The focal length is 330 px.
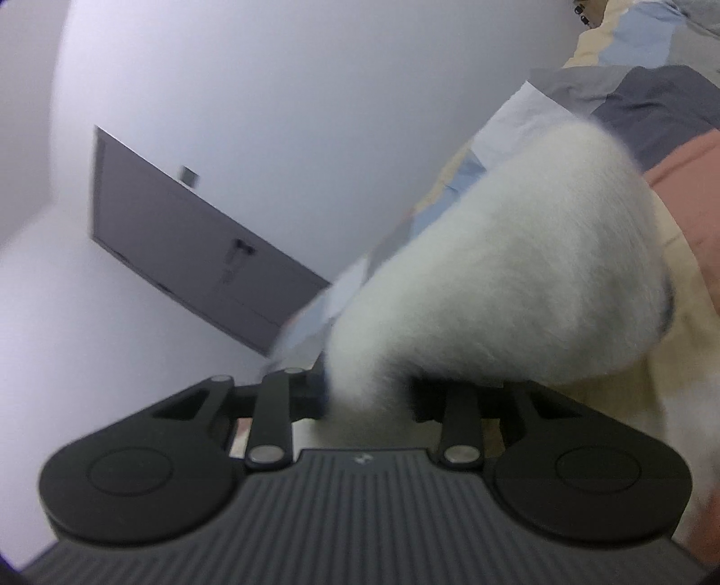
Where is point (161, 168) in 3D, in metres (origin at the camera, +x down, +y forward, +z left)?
(-0.630, 1.442, 1.072)

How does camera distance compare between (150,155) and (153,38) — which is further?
(150,155)

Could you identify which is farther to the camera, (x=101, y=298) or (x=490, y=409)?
(x=101, y=298)

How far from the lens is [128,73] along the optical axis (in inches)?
40.89

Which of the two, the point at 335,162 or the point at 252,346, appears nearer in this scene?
the point at 335,162

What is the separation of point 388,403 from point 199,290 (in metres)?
2.27

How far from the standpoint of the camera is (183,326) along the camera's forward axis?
2151 millimetres

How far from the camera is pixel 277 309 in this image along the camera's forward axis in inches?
80.49

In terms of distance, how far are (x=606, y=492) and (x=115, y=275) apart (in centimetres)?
271.6

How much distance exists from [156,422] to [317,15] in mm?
1318

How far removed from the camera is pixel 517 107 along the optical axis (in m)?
0.50

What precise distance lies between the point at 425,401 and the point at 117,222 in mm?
2428

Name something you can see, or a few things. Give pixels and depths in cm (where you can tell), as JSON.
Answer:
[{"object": "bed", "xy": [653, 104]}, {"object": "door", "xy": [189, 243], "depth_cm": 179.7}, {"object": "sweater", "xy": [518, 279]}]

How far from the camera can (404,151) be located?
124.6cm

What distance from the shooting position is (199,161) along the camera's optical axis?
1397 millimetres

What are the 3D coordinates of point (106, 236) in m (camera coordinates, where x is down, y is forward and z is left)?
(-0.384, 1.866, 1.869)

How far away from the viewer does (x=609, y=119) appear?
346 millimetres

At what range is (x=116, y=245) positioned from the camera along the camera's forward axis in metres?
1.91
